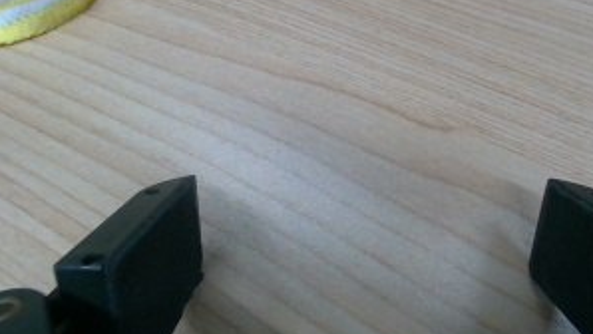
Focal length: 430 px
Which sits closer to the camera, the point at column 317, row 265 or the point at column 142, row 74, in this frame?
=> the point at column 317, row 265
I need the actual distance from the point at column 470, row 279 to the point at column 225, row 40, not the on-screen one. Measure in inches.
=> 4.0in
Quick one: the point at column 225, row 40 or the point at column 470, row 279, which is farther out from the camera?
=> the point at column 225, row 40
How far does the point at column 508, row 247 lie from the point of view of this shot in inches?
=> 4.0in
